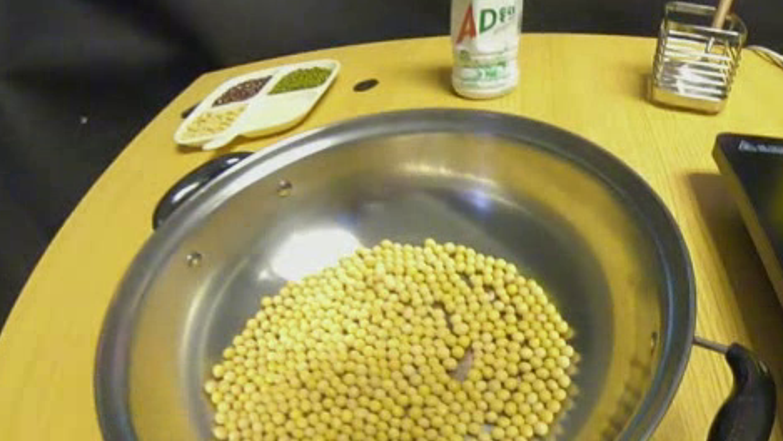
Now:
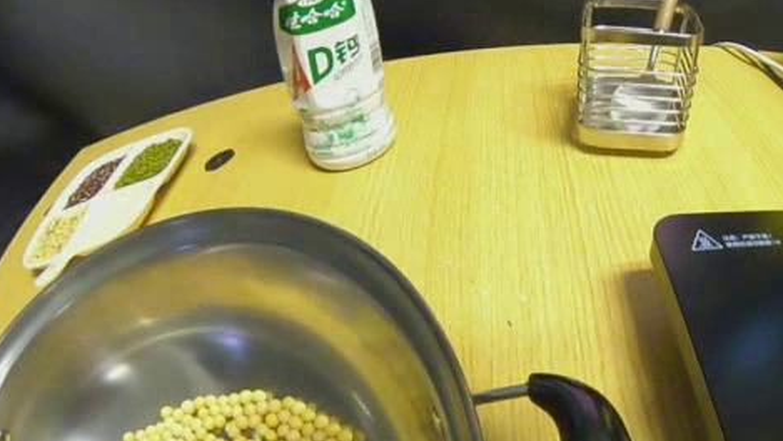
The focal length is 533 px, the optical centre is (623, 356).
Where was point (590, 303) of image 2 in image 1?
[668, 189]
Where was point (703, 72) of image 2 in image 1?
[741, 66]
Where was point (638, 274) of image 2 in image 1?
[699, 174]
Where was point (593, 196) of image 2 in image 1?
[665, 133]
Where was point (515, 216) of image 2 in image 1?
[614, 138]
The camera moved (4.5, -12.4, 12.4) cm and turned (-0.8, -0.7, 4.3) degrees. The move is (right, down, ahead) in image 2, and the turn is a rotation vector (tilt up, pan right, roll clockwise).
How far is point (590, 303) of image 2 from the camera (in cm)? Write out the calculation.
Match in image 1: (668, 189)
Lens distortion: too large to triangulate
Depth ≈ 26.4 cm
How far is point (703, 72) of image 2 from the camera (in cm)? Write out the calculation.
Match in image 1: (741, 66)
Lens distortion: too large to triangulate
Depth ≈ 43.6 cm
